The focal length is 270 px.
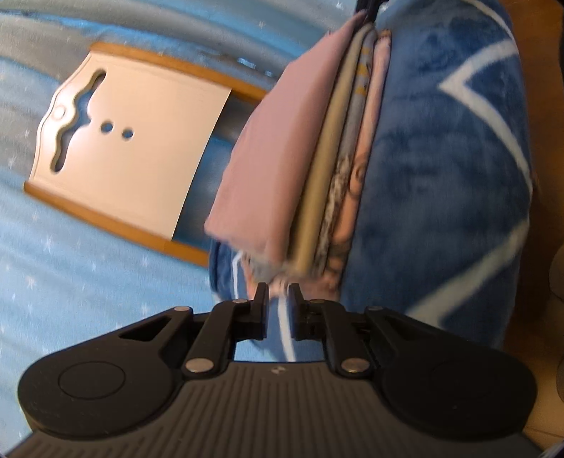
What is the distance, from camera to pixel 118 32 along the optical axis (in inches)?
19.91

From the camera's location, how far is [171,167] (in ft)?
1.81

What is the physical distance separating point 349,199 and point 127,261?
47.1 centimetres

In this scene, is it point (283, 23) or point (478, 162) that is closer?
point (478, 162)

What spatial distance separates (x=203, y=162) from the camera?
0.62 m

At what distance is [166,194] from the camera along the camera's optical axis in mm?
545

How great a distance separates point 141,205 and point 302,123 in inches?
17.96

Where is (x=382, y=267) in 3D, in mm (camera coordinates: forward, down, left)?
(162, 25, -64)

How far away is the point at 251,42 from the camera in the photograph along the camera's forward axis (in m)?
0.62

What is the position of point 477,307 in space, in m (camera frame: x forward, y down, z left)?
(0.106, 0.041, -0.100)

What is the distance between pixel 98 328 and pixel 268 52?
0.80 meters

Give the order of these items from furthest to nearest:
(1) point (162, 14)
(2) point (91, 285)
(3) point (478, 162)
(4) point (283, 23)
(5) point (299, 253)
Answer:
(4) point (283, 23) > (1) point (162, 14) > (2) point (91, 285) > (5) point (299, 253) > (3) point (478, 162)

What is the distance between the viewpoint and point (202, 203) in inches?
24.01

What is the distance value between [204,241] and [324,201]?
0.47 meters

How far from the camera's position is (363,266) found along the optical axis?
0.577ft

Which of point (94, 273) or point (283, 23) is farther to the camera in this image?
point (283, 23)

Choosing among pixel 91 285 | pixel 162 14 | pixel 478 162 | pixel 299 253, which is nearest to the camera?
pixel 478 162

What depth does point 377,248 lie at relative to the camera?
6.69 inches

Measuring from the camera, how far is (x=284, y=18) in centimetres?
60.0

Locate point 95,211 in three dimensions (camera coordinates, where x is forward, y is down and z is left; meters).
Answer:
(0.480, -0.036, 0.405)

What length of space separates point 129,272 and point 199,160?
0.955 feet

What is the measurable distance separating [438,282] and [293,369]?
109mm

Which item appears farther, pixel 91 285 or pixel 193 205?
pixel 193 205
